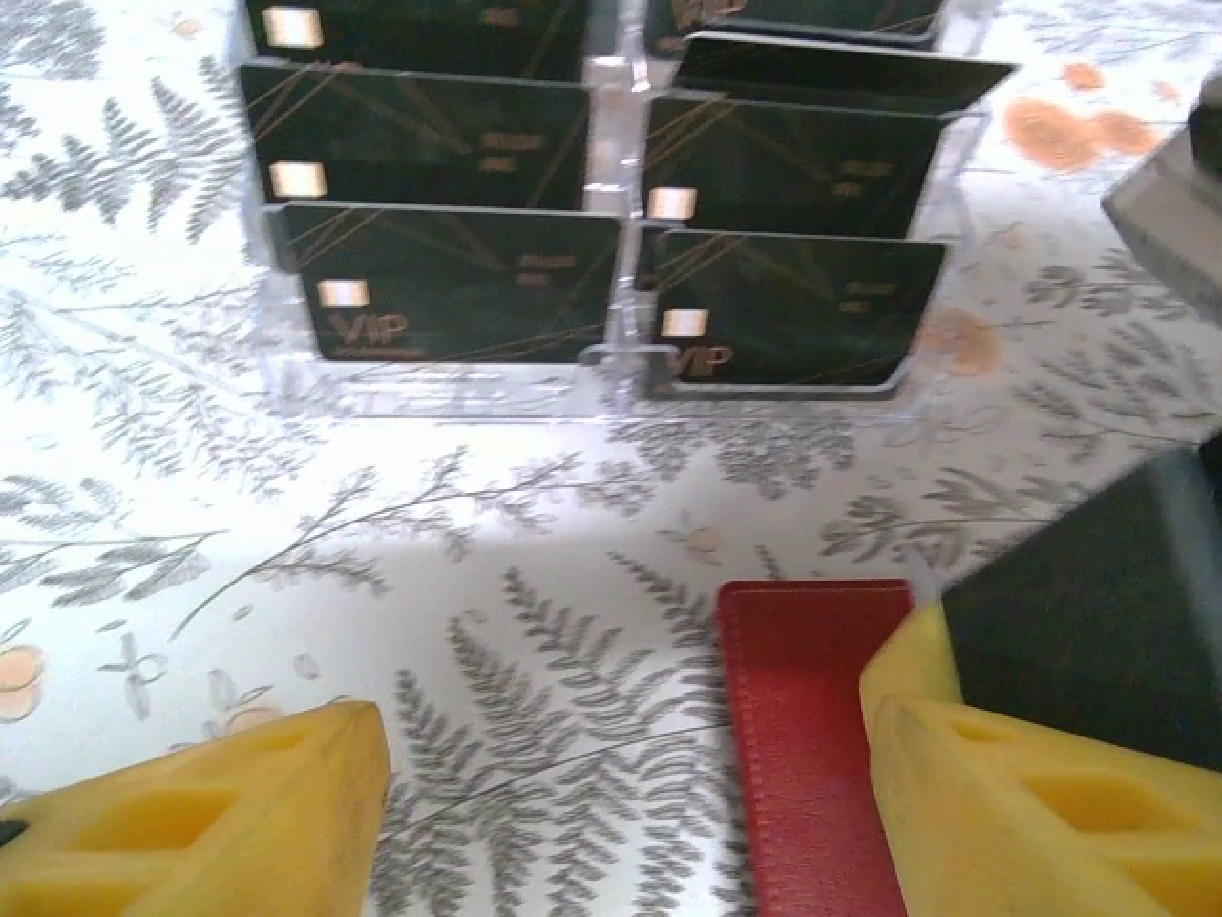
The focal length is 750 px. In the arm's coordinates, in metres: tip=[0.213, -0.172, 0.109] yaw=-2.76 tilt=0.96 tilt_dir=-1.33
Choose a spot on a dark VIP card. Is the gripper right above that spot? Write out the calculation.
Dark VIP card: pixel (340, 134)
Spot straight below the gripper: (556, 796)
Error right in the picture ≈ -0.063 m
Error up in the picture ≈ 0.146 m
Picture right, in the arm's axes = (cos(yaw), sin(yaw)) = (cos(-2.76), sin(-2.76)) = (-0.928, -0.372)
Picture up, in the arm's axes = (-sin(yaw), cos(yaw)) = (0.372, -0.928)
Move = error right · picture right + error up · picture up = -0.063 · (-0.928, -0.372) + 0.146 · (0.372, -0.928) = (0.113, -0.112) m
Target = tip + move = (0.213, -0.172) + (0.113, -0.112) = (0.326, -0.284) m
Length of the move = √(0.113² + (-0.112)²) = 0.159 m
Lined up (within 0.02 m)? 0.159 ≥ 0.02, so no
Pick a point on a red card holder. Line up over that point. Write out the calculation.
Red card holder: pixel (799, 640)
Spot straight below the gripper: (556, 796)
Error right in the picture ≈ 0.064 m
Error up in the picture ≈ 0.038 m
Picture right, in the arm's axes = (cos(yaw), sin(yaw)) = (cos(-2.76), sin(-2.76)) = (-0.928, -0.372)
Picture up, in the arm's axes = (-sin(yaw), cos(yaw)) = (0.372, -0.928)
Move = error right · picture right + error up · picture up = 0.064 · (-0.928, -0.372) + 0.038 · (0.372, -0.928) = (-0.045, -0.059) m
Target = tip + move = (0.213, -0.172) + (-0.045, -0.059) = (0.168, -0.231) m
Length of the move = √((-0.045)² + (-0.059)²) = 0.074 m
Lined up before the move (within 0.02 m)? 0.074 ≥ 0.02, so no
